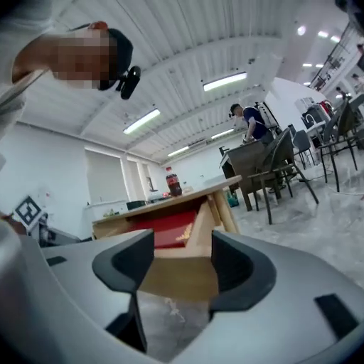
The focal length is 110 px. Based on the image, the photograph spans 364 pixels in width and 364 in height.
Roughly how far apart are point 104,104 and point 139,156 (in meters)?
3.296

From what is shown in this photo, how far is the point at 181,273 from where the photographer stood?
0.105m

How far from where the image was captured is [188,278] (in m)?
0.103

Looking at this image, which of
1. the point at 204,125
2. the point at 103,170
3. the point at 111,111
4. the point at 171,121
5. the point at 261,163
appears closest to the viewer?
the point at 261,163

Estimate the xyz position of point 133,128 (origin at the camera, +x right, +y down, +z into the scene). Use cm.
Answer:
(-136.4, -147.3, 268.2)

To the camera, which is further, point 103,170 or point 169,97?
point 103,170

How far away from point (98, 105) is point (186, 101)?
7.600ft

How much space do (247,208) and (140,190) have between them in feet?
14.048

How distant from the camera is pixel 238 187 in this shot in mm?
1805

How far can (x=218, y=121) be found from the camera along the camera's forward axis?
14.019 feet

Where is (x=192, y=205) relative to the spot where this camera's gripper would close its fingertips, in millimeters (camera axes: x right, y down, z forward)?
(42, 32, 272)

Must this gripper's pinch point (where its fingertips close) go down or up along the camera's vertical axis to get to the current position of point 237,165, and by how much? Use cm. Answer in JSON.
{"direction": "up", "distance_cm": 24.2}

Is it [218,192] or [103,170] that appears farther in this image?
[103,170]

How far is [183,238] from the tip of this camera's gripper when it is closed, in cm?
9.9

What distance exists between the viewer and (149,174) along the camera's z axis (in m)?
5.437

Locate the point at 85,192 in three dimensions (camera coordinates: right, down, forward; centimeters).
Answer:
(-237.4, 26.3, 214.6)

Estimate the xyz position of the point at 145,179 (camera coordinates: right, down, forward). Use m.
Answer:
(-1.740, -0.115, 4.975)

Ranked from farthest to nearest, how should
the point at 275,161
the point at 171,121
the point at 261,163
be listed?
the point at 171,121 > the point at 261,163 > the point at 275,161

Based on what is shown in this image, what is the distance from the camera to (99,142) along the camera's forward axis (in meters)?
2.806

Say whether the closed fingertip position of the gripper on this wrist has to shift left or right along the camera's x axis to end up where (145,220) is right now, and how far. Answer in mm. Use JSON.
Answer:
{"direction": "left", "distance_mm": 145}

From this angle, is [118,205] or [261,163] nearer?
[261,163]

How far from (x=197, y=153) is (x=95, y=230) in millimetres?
5491

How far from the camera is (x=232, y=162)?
45.78 inches

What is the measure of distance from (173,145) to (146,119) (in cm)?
283.3

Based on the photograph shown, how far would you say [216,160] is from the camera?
527.9 centimetres

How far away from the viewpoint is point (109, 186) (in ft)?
10.089

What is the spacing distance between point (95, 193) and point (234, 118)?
6.007 metres
